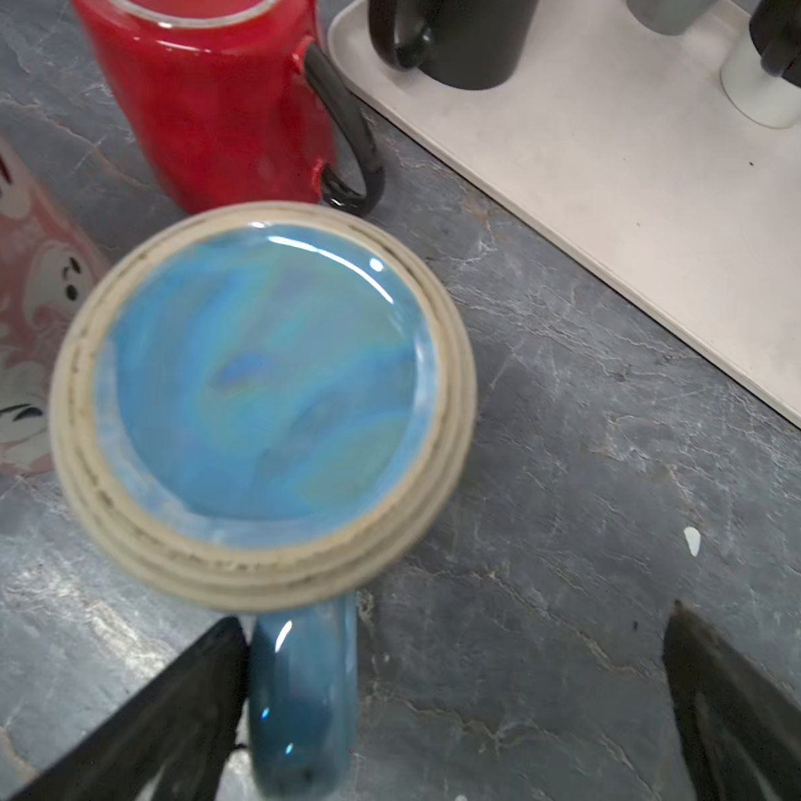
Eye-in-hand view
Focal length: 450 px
Operator: How far am I from the blue-glazed mug near (263, 398), measured at the fingertips?
Robot: 0.062 m.
Operator: Quick one: gripper-relative move to the red mug near (223, 79), all three components?
Robot: 0.082 m to the left, 0.108 m up and 0.125 m forward.
Operator: Say whether the arm needs to shift left or right to align with the beige tray near (695, 204).
Robot: Right.
Operator: How far must you still advance to be level with the beige tray near (695, 204)?
Robot: 0.250 m.
Operator: To get the beige tray near (695, 204) straight ahead of the gripper, up or down in its camera view?
Robot: Up.
